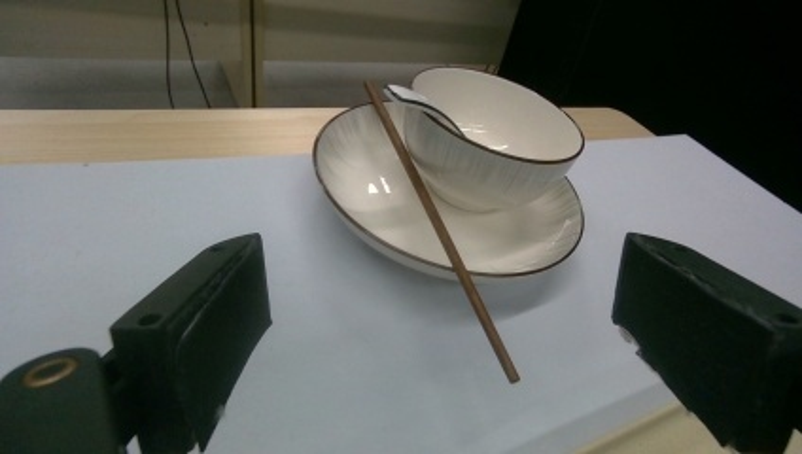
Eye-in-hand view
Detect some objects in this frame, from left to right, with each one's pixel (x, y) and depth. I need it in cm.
- white plate: [356, 165], 28.6 cm
- spoon: [400, 93], 20.6 cm
- white bowl: [515, 144], 29.4 cm

